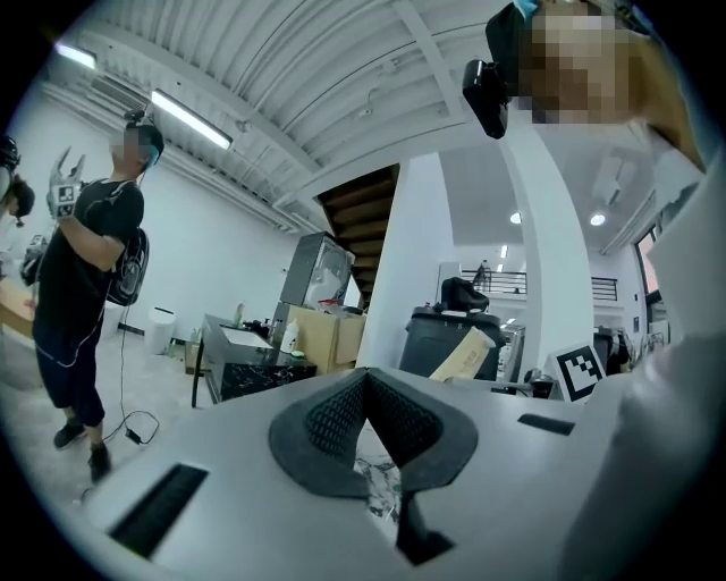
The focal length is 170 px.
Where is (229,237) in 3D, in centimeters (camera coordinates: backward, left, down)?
(-238.0, 224.3, -82.0)

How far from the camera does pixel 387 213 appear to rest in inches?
82.77

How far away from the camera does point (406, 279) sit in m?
1.351

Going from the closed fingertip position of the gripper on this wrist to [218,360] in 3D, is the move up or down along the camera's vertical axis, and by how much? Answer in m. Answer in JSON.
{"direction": "down", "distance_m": 0.268}

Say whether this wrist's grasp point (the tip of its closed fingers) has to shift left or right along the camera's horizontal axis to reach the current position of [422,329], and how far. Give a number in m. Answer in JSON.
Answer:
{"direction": "right", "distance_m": 0.334}

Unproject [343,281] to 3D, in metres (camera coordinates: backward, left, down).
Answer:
(-2.027, 0.252, -0.058)

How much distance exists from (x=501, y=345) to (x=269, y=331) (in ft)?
5.249

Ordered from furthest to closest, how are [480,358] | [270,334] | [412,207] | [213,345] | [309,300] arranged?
1. [309,300]
2. [412,207]
3. [270,334]
4. [213,345]
5. [480,358]

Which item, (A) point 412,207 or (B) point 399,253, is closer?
(B) point 399,253

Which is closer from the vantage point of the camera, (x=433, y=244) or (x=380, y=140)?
(x=380, y=140)

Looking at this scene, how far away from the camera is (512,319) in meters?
4.698

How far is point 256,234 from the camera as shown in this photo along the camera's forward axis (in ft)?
9.074

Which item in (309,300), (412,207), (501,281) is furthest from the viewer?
(501,281)

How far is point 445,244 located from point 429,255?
1001 millimetres

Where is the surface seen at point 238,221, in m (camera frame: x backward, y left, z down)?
(-2.474, 2.163, -1.121)

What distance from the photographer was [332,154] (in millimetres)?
1737

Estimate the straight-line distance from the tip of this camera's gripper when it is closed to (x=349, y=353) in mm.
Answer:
961

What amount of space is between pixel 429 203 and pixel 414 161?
0.534 m

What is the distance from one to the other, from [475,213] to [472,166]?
5.841 feet

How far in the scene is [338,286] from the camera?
1966 mm

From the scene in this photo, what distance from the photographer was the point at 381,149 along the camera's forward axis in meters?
1.336

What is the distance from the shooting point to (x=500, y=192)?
12.606ft

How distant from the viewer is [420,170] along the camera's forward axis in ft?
5.178

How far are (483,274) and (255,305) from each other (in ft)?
22.835

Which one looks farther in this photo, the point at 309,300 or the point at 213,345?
the point at 309,300

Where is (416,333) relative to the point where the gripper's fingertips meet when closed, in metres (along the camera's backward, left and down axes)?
(-0.877, -0.307, 0.224)

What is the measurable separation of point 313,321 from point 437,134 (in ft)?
5.668
